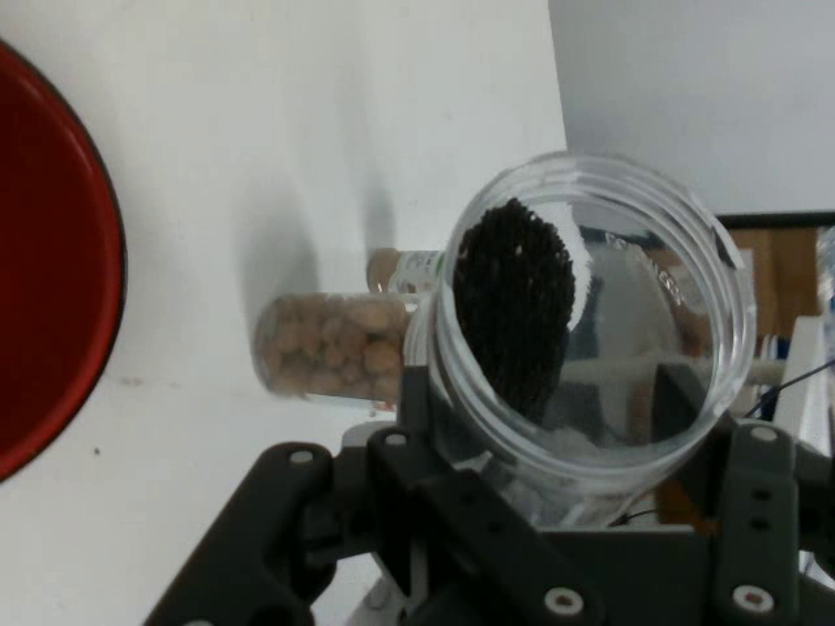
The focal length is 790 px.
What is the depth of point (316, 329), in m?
0.42
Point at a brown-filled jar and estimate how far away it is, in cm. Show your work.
Location: (326, 344)
Endpoints: (326, 395), (332, 295)
Apparent size = √((332 - 326)² + (395 - 295)²) = 100 px
True size ≈ 5.5 cm
Depth = focal length × true size / apparent size = 790 × 5.5 / 100 = 43.5 cm
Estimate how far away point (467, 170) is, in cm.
63.7
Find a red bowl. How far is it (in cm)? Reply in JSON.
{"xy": [52, 261], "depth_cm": 30.0}
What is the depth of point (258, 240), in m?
0.44
